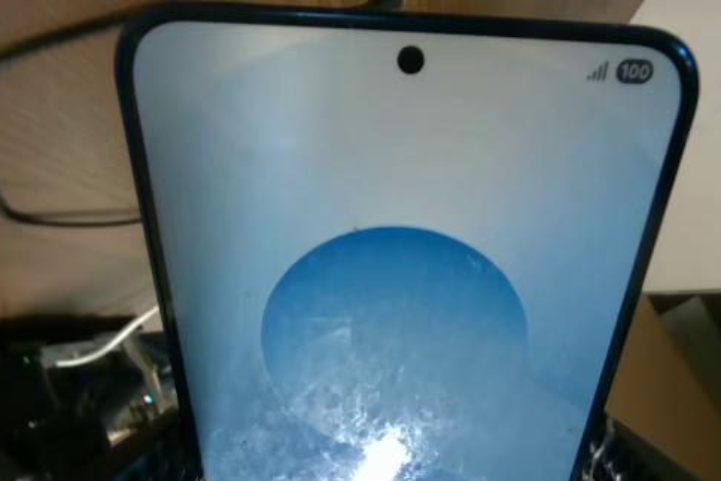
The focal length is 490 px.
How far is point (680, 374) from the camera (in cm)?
87.7
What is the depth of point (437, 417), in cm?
8.3
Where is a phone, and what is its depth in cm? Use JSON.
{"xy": [407, 166], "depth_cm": 6.5}
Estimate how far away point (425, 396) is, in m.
0.08
